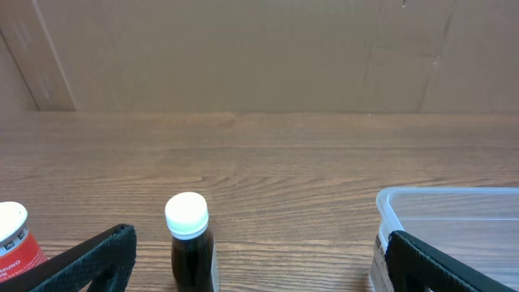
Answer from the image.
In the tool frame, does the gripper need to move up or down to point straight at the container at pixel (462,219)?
down
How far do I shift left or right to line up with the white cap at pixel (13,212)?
left: 14 centimetres
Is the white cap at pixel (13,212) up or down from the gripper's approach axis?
down
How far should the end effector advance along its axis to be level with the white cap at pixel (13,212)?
5 centimetres
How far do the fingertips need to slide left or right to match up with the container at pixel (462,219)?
right: 18 centimetres
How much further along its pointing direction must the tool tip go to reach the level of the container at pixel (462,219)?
11 centimetres
